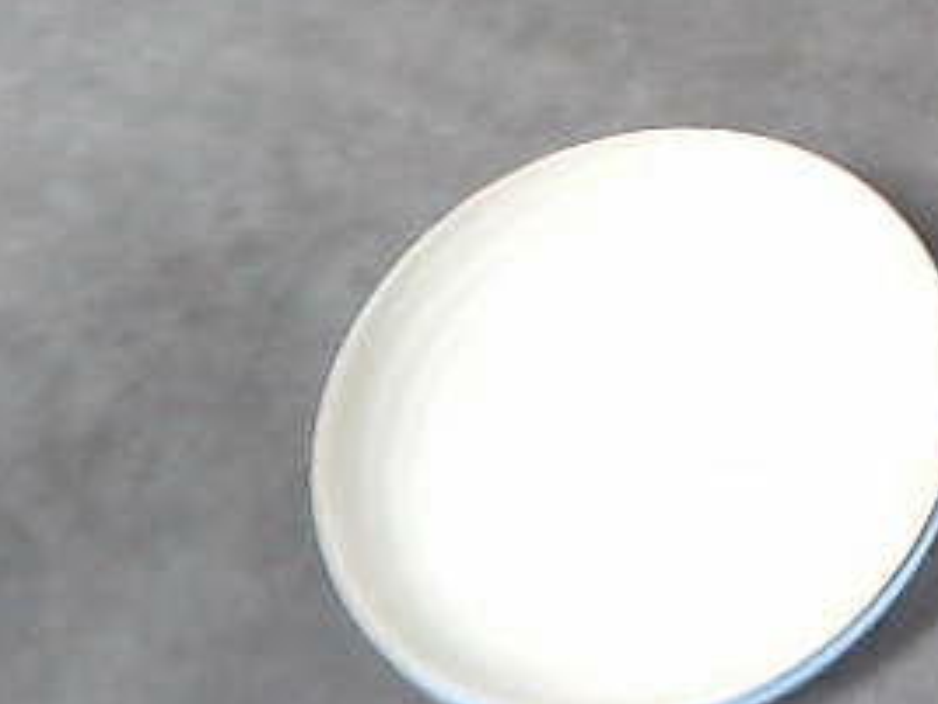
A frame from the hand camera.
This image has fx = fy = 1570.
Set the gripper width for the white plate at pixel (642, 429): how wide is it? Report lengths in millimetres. 200 mm
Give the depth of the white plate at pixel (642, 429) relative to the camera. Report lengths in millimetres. 492 mm
